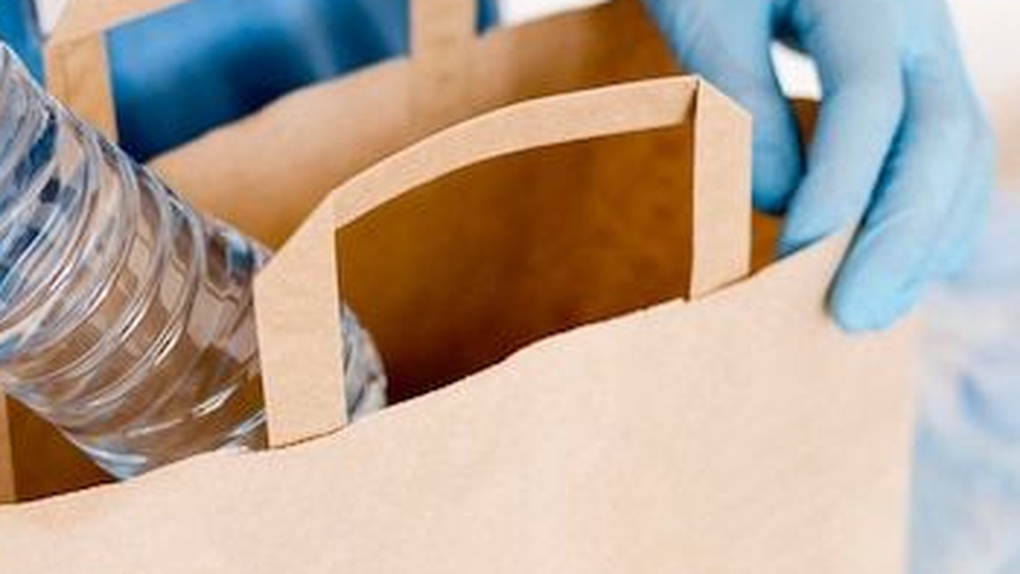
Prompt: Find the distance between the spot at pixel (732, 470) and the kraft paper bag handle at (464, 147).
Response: about 5.0 inches

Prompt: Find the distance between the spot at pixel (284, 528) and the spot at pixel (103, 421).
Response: about 3.4 inches

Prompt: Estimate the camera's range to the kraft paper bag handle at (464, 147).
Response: about 28.0 inches

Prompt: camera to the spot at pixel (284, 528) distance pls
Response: about 27.8 inches

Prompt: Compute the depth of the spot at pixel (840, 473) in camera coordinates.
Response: about 31.4 inches

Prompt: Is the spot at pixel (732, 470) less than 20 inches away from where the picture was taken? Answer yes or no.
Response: no

